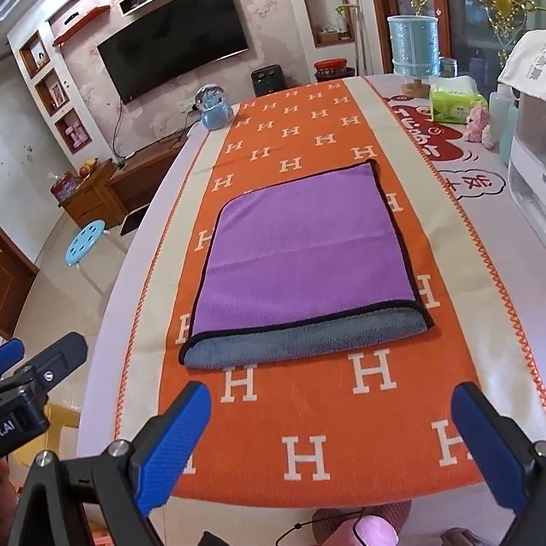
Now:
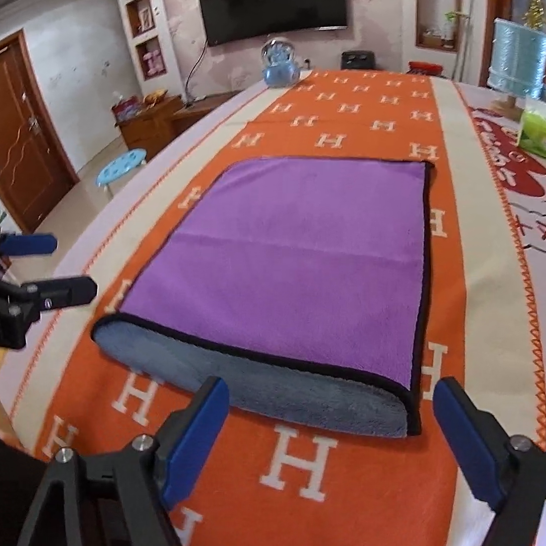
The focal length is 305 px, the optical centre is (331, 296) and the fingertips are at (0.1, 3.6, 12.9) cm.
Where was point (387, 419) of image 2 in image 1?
[412, 323]
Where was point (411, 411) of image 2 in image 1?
[424, 313]
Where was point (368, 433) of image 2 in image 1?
[404, 335]
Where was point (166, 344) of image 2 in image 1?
[248, 339]
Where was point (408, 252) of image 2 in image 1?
[383, 227]
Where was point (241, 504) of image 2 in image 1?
[348, 412]
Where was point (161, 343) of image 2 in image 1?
[244, 340]
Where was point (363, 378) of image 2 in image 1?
[388, 305]
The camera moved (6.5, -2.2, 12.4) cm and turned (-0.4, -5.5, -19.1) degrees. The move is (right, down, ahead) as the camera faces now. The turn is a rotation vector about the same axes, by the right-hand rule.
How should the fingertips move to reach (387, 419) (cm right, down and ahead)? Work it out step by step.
Same point in image 1: (412, 323)
Lens distortion: too large to triangulate
Depth by eye ~ 18.1 cm
Right of the camera ~ 3.6 cm
Down from the camera ~ 7.8 cm
Offset = (right, down, depth) - fingertips = (3.6, 7.8, 18.1) - (0.1, 3.6, 12.9) = (3.5, 4.2, 5.2) cm
Would closing now pinch that exact spot? no
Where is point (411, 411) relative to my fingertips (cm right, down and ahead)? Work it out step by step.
Same point in image 1: (424, 313)
Lens distortion: too large to triangulate
Depth by eye ~ 17.9 cm
Right of the camera ~ 5.1 cm
Down from the camera ~ 7.3 cm
Offset = (right, down, depth) - fingertips = (5.1, 7.3, 17.9) - (0.1, 3.6, 12.9) = (5.0, 3.7, 5.0) cm
Would closing now pinch that exact spot? no
